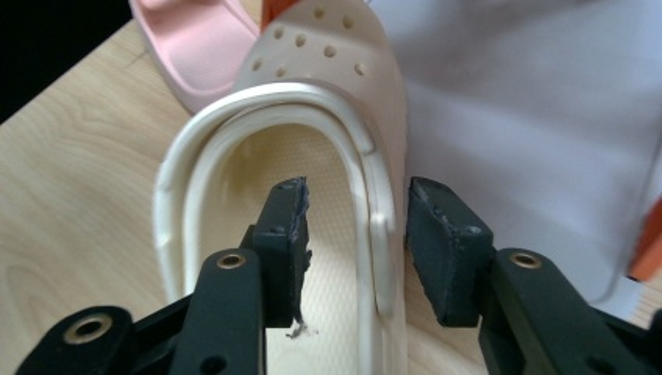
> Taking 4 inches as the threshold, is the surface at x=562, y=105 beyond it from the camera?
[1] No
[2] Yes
2
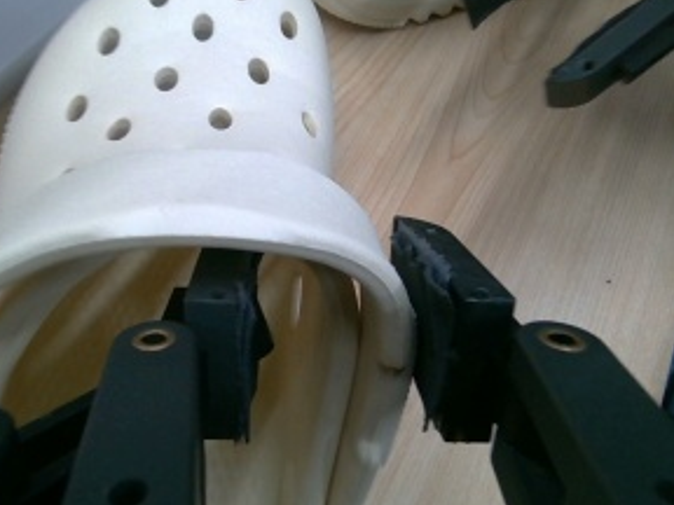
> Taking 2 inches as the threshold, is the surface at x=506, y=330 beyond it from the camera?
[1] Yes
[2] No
1
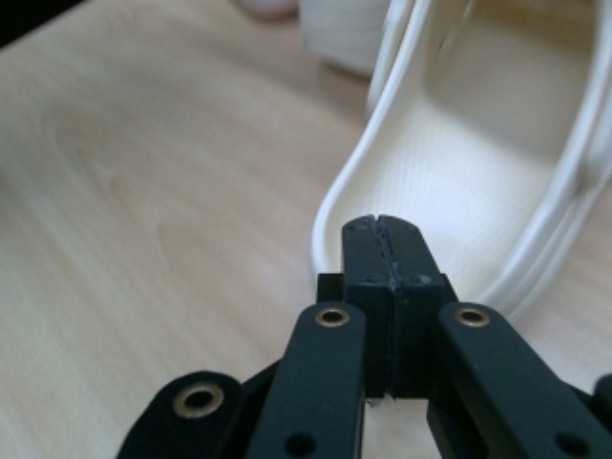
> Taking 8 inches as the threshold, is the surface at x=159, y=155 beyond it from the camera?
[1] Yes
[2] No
1
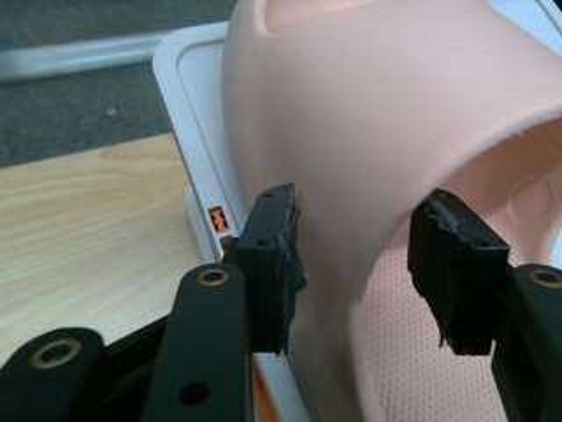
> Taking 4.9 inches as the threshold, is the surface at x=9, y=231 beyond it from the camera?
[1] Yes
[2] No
1
